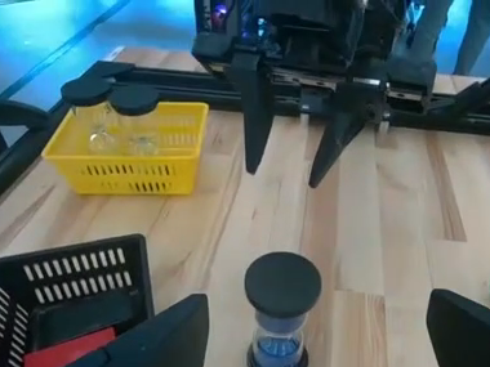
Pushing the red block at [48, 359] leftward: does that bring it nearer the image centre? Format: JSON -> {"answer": "no"}
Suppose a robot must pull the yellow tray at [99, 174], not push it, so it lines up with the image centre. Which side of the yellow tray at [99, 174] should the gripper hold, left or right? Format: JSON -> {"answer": "right"}
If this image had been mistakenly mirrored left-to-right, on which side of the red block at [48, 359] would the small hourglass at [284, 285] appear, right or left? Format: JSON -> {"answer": "left"}
